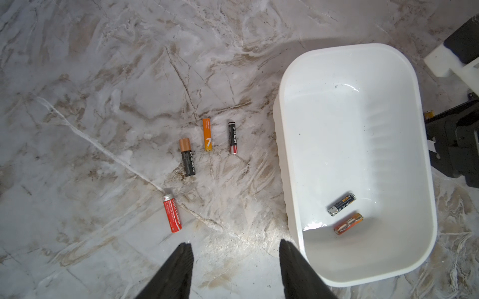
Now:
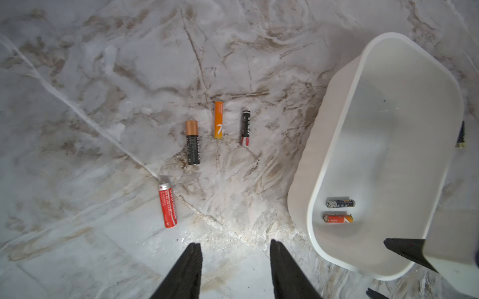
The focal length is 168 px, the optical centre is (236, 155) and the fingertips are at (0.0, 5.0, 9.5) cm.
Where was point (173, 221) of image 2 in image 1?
[177, 226]
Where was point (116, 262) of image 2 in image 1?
[136, 264]
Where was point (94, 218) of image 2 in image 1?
[117, 228]
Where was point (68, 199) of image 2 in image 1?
[96, 215]
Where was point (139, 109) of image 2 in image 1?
[142, 136]
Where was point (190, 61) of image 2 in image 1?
[178, 89]
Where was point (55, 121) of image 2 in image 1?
[82, 155]
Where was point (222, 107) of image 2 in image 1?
[209, 123]
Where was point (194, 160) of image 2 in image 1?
[189, 172]
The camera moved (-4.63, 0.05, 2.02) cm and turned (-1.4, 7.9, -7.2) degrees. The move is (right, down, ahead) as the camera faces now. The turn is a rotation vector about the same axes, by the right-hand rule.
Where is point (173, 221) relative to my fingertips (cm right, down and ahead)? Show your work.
Match in image 1: (177, 226)
Lens distortion: small
Without the rotation = (177, 226) rotated by (1.4, -7.9, 7.2) degrees = (141, 216)
Shift in x = 141 − 173 = -32 px
Pixels from centre = 141 − 236 = -95 px
Depth = (focal length × move right − pixels from centre × move ahead) ÷ shift = (168 × (-4.63) − (-95) × 2.02) ÷ (-32) = (-777.84 − (-191.9)) ÷ (-32) = -585.94 ÷ (-32) = 18.3 cm
Right of the camera ≈ -6.9 cm
Down from the camera ≈ 6.7 cm
From the fingertips = (right, down, depth) − fingertips = (-6.9, 6.7, 18.3) − (0.0, 5.0, 9.5) = (-6.9, 1.7, 8.8) cm
Between the fingers? no
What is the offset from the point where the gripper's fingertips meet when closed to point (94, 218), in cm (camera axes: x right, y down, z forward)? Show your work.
Match in image 1: (117, 228)
Lens distortion: small
Without the rotation = (117, 228) rotated by (1.4, -7.9, 7.2) degrees = (70, 213)
Shift in x = 70 − 94 = -24 px
Pixels from centre = 70 − 236 = -166 px
Depth = (focal length × move right − pixels from centre × move ahead) ÷ shift = (168 × (-4.63) − (-166) × 2.02) ÷ (-24) = (-777.84 − (-335.32)) ÷ (-24) = -442.52 ÷ (-24) = 18.4 cm
Right of the camera ≈ -15.5 cm
Down from the camera ≈ 6.4 cm
From the fingertips = (right, down, depth) − fingertips = (-15.5, 6.4, 18.4) − (0.0, 5.0, 9.5) = (-15.5, 1.4, 8.9) cm
Between the fingers? no
